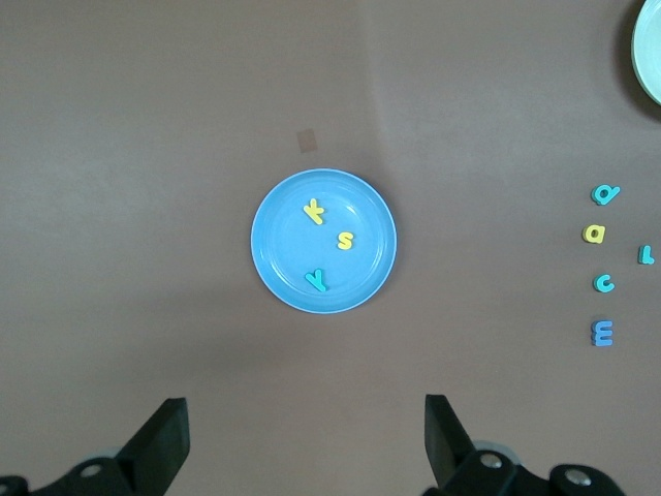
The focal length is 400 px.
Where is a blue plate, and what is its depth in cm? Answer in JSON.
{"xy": [324, 258], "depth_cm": 56.4}
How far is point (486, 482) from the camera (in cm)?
9.6
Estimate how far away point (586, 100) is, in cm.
53.4
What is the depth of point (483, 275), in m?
0.565
